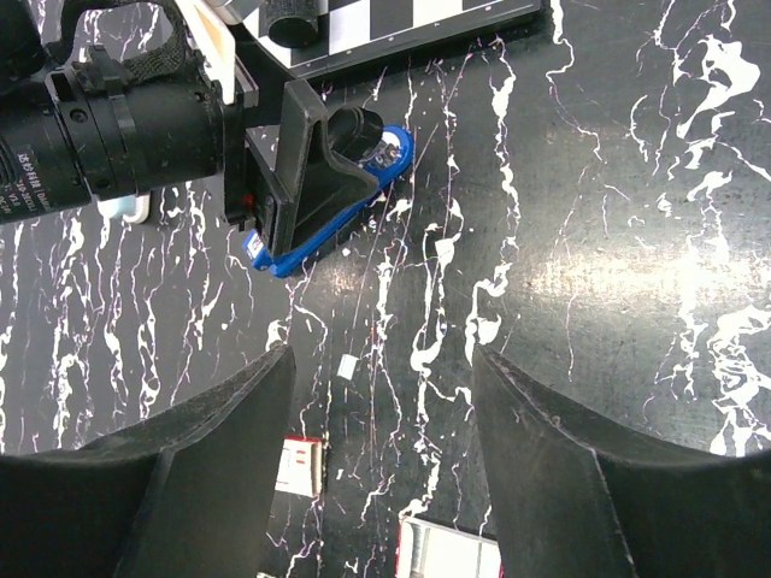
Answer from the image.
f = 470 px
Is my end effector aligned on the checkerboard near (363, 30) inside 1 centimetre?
Nope
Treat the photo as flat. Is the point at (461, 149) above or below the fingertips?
Above
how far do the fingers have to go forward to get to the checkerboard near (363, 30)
Roughly 294 millimetres
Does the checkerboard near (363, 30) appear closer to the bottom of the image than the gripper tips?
Nope
